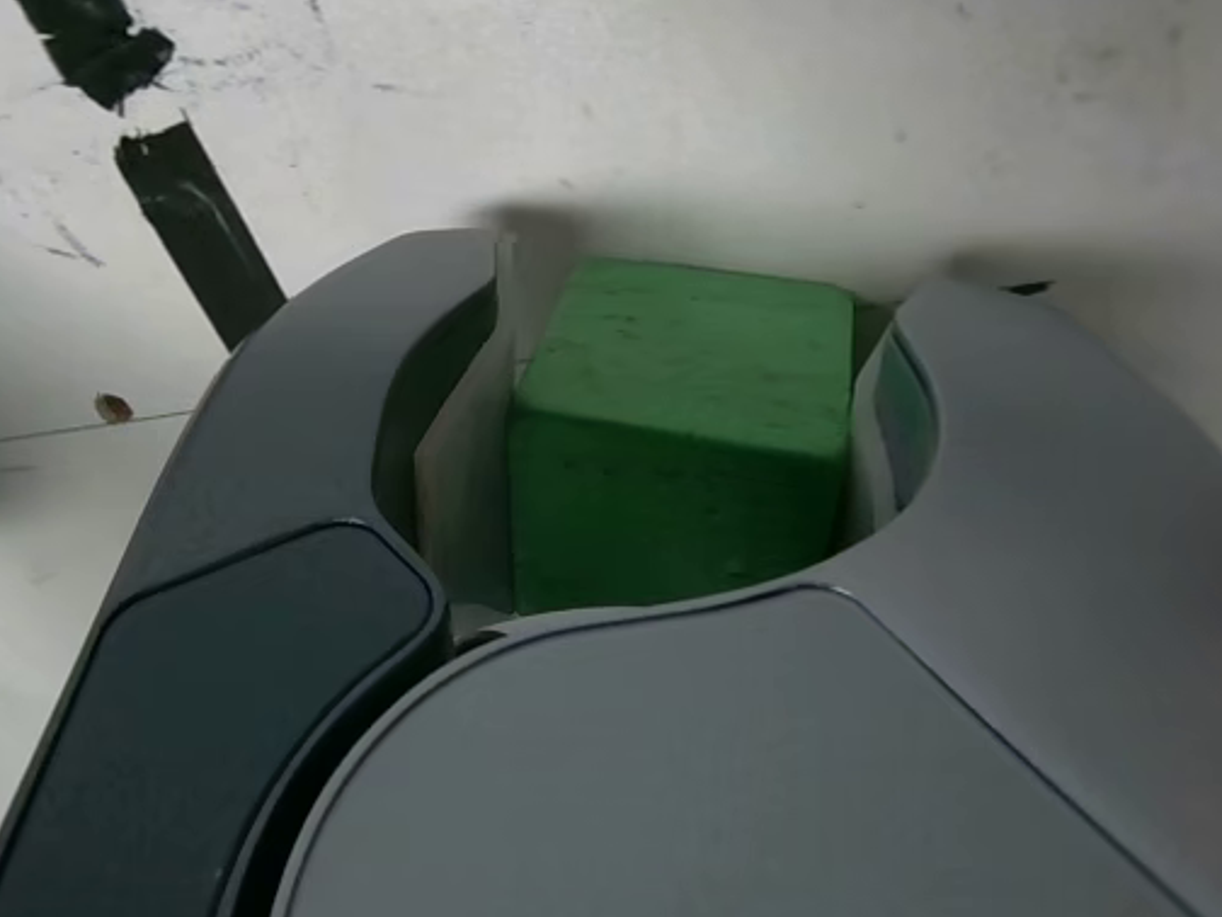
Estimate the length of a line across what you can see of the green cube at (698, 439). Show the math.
Real span ~ 3.8 cm
Endpoints: (510, 433), (849, 444)
Span in pixels = sqrt((849 - 510)**2 + (444 - 433)**2) = 339 px
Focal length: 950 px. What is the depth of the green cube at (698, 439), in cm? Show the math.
Depth = focal length * real span / span in pixels = 950 * 3.8 / 339 = 10.6 cm
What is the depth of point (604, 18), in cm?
12.1
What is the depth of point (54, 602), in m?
0.260
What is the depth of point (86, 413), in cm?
20.5
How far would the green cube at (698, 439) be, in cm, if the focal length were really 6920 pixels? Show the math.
Depth = focal length * real span / span in pixels = 6920 * 3.8 / 339 = 77.6 cm
